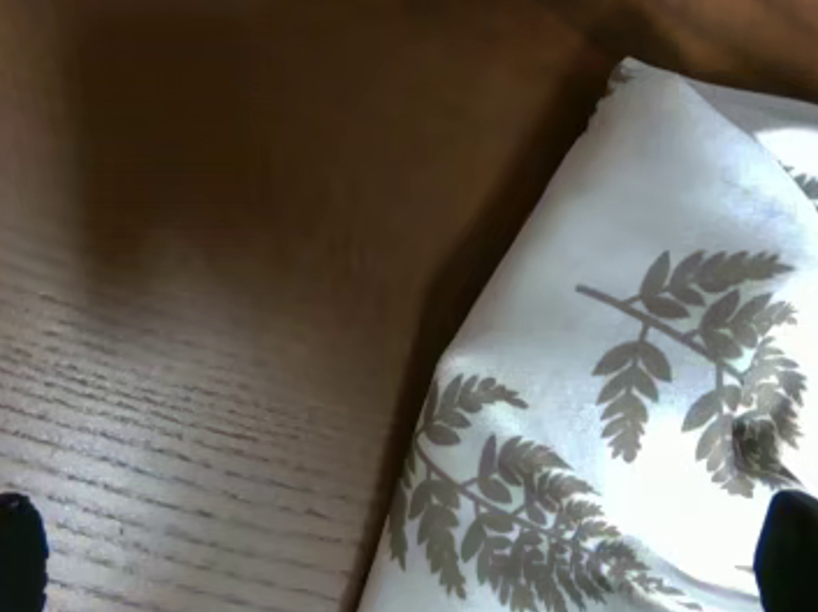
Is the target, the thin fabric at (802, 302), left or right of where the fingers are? It's right for the thin fabric at (802, 302).
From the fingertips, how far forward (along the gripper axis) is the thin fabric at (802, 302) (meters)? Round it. Still 0.06 meters.
